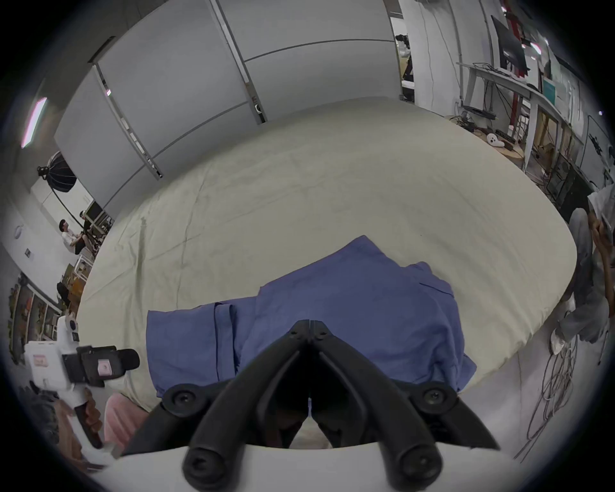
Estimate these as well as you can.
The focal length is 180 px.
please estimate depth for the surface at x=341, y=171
35.4 cm

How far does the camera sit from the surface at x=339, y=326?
18.0 cm

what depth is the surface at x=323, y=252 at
25.6 cm

